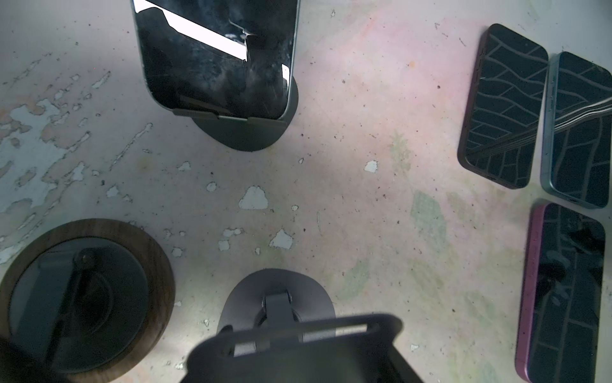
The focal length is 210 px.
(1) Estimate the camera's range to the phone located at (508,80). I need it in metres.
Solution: Around 0.210 metres.
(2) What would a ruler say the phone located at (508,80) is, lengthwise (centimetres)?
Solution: I'd guess 15.0 centimetres.
